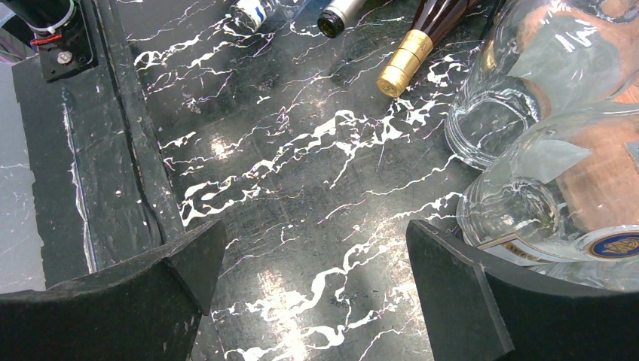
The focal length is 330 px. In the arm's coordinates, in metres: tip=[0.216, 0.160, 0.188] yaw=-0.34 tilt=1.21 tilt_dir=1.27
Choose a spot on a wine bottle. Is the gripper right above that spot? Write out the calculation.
Wine bottle: pixel (416, 44)
Going straight down, the gripper lands at: (334, 263)
Gap right in the picture ≈ 0.086 m
Gap up in the picture ≈ 0.198 m
Picture right, in the arm's axes = (cos(yaw), sin(yaw)) = (cos(-0.34), sin(-0.34)) = (0.943, -0.333)
Picture up, in the arm's axes = (-sin(yaw), cos(yaw)) = (0.333, 0.943)
Move = gap right · picture right + gap up · picture up = 0.086 · (0.943, -0.333) + 0.198 · (0.333, 0.943) = (0.147, 0.158) m
New position = tip + move = (0.216, 0.160) + (0.147, 0.158) = (0.363, 0.318) m
Length of the move = √(0.147² + 0.158²) = 0.216 m
Lined up (within 0.02 m)? 0.216 ≥ 0.02, so no
